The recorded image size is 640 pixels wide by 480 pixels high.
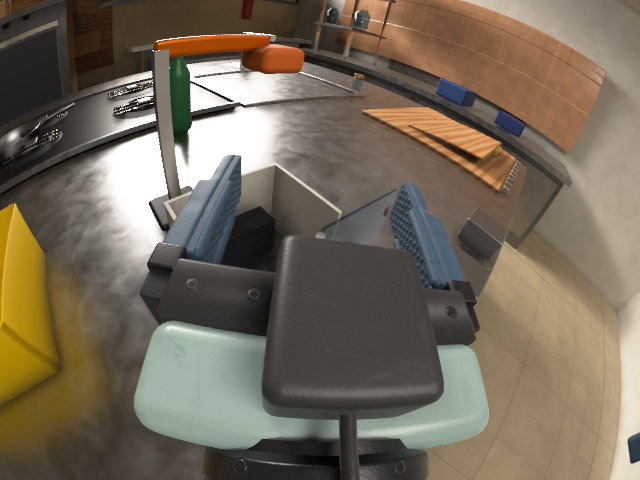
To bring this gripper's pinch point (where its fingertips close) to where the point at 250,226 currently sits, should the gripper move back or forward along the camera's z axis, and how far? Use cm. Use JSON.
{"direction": "forward", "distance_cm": 20.9}

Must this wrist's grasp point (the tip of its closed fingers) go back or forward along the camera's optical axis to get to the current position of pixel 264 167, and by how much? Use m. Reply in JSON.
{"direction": "forward", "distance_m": 0.223}

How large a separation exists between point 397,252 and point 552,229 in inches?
146.41

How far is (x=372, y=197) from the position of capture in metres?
0.610

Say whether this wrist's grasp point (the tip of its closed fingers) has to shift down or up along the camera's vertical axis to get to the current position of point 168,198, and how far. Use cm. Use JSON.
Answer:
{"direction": "up", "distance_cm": 5.0}

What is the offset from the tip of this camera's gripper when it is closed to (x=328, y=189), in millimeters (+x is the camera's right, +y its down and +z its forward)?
(19, -84, 443)

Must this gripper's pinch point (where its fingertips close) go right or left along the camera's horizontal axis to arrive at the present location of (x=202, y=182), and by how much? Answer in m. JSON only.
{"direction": "left", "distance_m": 0.056}

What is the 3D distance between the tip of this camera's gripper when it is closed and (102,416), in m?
0.367

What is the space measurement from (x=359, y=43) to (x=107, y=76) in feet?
11.911

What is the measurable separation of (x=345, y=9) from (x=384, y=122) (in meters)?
3.527

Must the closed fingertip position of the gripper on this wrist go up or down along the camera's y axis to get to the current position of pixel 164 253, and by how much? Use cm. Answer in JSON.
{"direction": "down", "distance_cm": 3.7}

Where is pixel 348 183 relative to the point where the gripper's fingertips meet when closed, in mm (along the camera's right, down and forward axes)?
(69, -106, 478)

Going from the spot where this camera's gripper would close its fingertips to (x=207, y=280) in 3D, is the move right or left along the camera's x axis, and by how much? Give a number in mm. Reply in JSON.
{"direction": "left", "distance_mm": 32}

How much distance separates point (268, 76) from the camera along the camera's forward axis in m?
1.412

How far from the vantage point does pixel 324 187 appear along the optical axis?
0.601 meters

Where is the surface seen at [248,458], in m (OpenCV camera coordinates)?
(-0.014, 0.043, 0.038)

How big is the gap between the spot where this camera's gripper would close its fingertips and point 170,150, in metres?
0.346

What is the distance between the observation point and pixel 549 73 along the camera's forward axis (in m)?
1.639

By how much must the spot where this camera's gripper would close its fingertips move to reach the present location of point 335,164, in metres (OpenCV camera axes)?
(0.041, -0.171, 0.536)

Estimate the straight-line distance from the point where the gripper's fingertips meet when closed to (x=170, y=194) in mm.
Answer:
383
